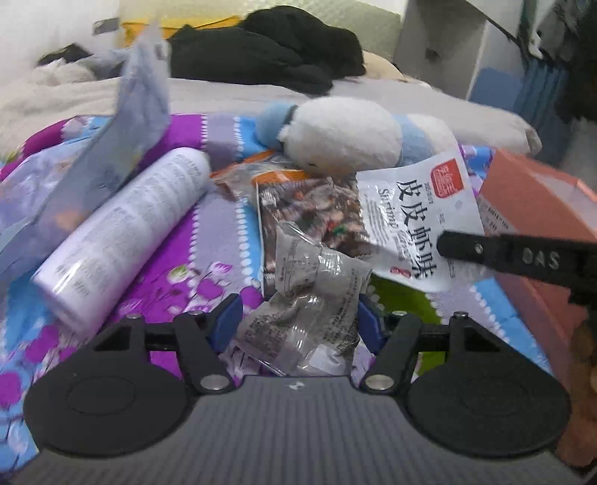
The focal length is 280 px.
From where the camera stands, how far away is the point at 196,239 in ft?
0.751

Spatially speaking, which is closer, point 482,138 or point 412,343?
point 412,343

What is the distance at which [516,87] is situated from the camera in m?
1.161

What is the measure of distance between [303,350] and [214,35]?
597 millimetres

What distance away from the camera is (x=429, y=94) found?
741mm

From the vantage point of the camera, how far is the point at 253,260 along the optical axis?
0.221 m

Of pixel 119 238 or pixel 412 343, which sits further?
pixel 119 238

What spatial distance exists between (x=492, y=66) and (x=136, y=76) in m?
2.244

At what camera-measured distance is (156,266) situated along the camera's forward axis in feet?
0.651

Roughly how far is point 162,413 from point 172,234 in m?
0.205

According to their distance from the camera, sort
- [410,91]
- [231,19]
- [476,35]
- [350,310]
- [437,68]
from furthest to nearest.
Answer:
1. [437,68]
2. [476,35]
3. [231,19]
4. [410,91]
5. [350,310]

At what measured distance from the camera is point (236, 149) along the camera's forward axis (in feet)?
1.012

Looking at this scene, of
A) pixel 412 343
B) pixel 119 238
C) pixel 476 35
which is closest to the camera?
pixel 412 343

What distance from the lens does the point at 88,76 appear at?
47.4 cm

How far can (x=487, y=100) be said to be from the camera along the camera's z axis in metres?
1.396

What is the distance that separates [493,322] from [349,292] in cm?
17.0

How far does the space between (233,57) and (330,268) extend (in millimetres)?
511

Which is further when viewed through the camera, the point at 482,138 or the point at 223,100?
the point at 482,138

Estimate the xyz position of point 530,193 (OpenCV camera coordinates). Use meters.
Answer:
(0.227, -0.039, 0.201)

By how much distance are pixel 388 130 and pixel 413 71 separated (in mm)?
2020

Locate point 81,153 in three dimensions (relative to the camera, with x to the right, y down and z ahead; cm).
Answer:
(-13.6, -5.0, 13.0)

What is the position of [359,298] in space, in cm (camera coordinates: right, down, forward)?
(3.1, 3.2, 13.5)

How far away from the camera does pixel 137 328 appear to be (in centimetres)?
7.8
